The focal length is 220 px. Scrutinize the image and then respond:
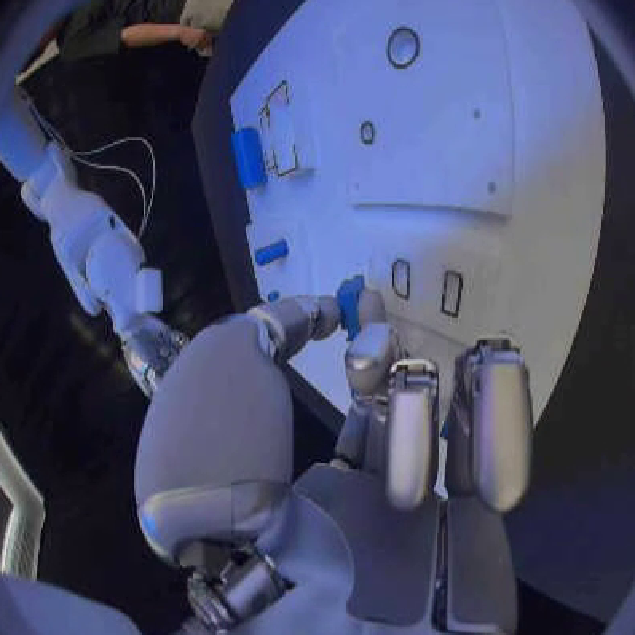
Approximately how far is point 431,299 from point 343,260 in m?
0.085

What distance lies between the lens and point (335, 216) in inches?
7.17

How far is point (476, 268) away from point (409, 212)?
5.1 centimetres

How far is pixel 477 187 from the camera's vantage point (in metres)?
0.087

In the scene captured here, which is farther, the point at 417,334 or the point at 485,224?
the point at 417,334

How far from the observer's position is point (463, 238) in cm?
10.4

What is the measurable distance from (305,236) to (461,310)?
161mm

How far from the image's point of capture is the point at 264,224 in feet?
0.929

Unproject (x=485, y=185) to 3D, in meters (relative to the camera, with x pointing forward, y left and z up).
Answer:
(0.084, -0.085, 0.057)

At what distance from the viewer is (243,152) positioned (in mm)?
223

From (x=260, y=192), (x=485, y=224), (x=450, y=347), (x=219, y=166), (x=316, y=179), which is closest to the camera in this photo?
(x=485, y=224)

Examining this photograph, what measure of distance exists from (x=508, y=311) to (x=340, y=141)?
5.86 inches

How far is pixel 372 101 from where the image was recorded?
0.115 meters

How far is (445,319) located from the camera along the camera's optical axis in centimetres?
12.7

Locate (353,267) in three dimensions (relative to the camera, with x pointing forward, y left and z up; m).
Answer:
(0.185, -0.031, 0.035)

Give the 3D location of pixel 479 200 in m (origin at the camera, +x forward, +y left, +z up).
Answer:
(0.089, -0.084, 0.052)

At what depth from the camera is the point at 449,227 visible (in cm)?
11.0

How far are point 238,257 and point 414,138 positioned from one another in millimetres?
408

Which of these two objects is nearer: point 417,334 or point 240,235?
point 417,334

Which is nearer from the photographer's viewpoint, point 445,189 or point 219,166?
point 445,189

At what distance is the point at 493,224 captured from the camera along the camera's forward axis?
0.090 meters

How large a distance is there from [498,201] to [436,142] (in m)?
0.042

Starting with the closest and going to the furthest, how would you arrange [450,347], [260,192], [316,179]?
[450,347] → [316,179] → [260,192]
